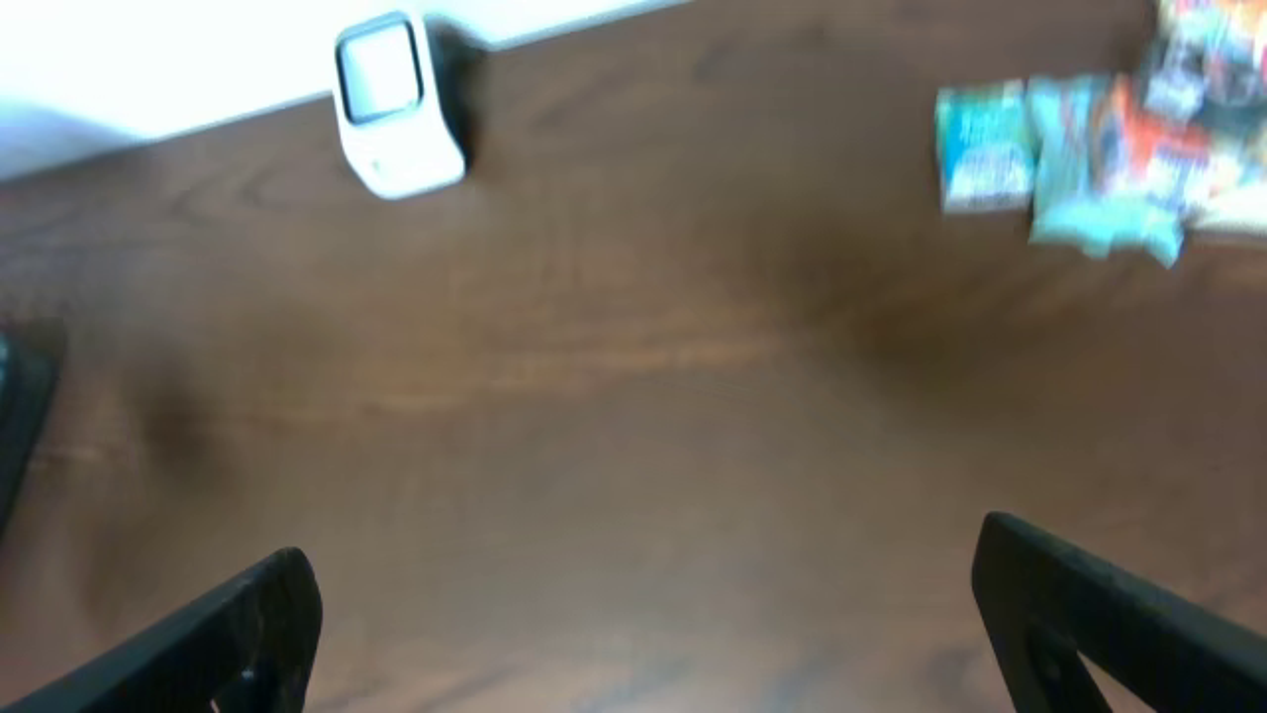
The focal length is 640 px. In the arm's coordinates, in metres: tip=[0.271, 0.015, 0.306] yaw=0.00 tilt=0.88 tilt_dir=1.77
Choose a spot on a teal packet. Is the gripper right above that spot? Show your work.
Teal packet: pixel (986, 151)
Spot straight below the gripper: (756, 631)
Offset right in the picture ≈ 0.173 m
Offset up in the picture ≈ 0.285 m
Picture right, in the arm's axes = (cos(yaw), sin(yaw)) = (cos(0.00), sin(0.00)) = (1.000, 0.000)
Picture up, in the arm's axes = (-sin(yaw), cos(yaw)) = (0.000, 1.000)
Move = offset right · picture right + offset up · picture up = 0.173 · (1.000, 0.000) + 0.285 · (0.000, 1.000) = (0.173, 0.285) m
Target = tip + move = (0.271, 0.015) + (0.173, 0.285) = (0.444, 0.300) m
Length of the move = √(0.173² + 0.285²) = 0.333 m
Lined up (within 0.02 m)? 0.333 ≥ 0.02, so no
